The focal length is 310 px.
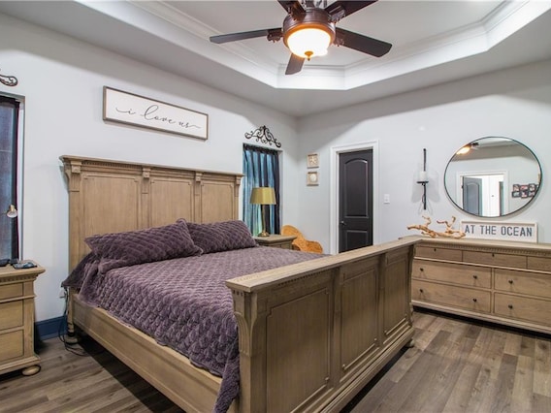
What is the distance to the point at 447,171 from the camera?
12.3 ft

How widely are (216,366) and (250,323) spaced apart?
341 mm

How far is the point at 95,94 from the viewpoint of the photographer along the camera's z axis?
9.61 feet

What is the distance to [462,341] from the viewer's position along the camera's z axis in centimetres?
271

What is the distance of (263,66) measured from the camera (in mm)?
3747

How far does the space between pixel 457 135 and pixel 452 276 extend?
1.66 meters

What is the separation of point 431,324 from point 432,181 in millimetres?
1708

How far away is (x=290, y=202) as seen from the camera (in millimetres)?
5092

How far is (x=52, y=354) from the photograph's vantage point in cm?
239

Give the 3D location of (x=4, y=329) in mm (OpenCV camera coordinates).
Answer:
(-1802, 815, 2052)

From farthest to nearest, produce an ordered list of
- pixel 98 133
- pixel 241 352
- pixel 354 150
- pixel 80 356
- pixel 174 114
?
1. pixel 354 150
2. pixel 174 114
3. pixel 98 133
4. pixel 80 356
5. pixel 241 352

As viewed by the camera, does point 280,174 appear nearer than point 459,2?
No

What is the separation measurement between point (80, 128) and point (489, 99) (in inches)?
167

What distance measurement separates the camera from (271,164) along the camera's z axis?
484 cm

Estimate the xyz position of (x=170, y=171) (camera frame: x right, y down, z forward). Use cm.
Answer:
(-115, -38, 337)

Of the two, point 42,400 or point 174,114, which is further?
point 174,114

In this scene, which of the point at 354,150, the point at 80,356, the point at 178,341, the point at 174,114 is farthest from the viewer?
the point at 354,150

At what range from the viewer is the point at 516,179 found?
130 inches

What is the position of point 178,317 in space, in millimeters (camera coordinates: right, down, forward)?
(-508, 577, 1612)

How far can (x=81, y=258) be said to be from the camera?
273 centimetres

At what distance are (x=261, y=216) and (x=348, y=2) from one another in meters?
3.13

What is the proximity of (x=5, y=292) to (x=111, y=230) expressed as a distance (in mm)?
950

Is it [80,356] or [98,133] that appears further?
[98,133]
